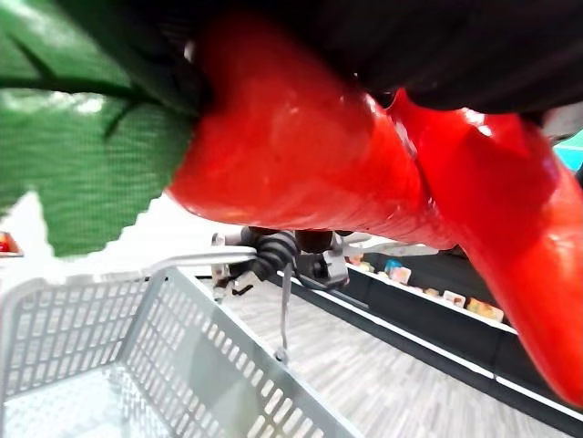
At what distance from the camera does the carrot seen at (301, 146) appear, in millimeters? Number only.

56

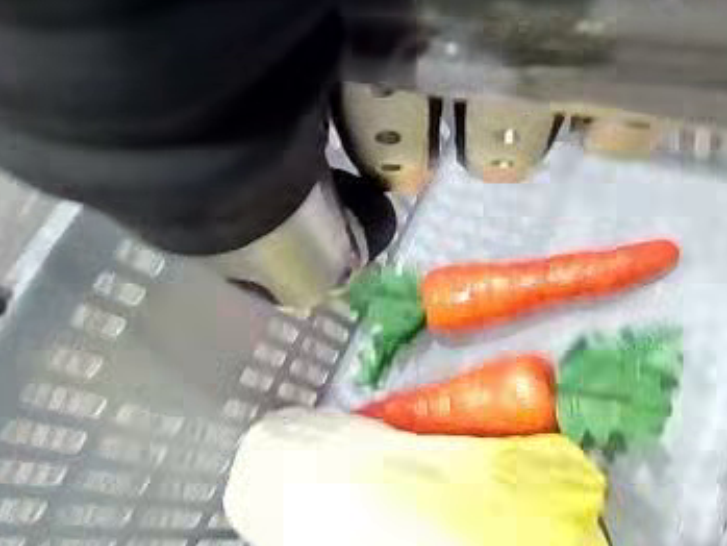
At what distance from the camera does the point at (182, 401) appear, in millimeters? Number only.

314

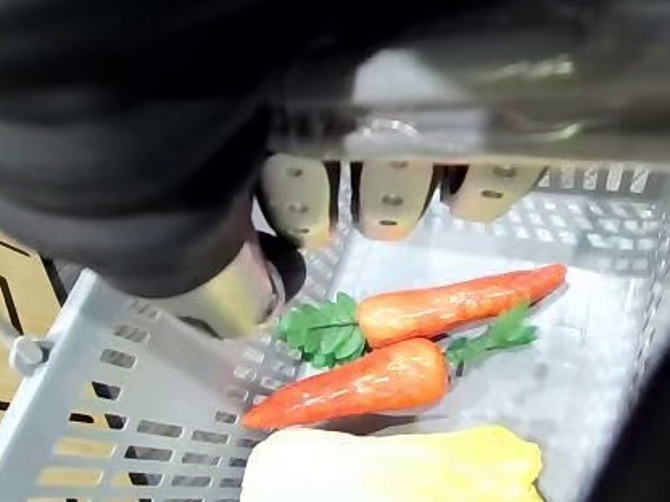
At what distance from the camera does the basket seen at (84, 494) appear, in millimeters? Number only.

220

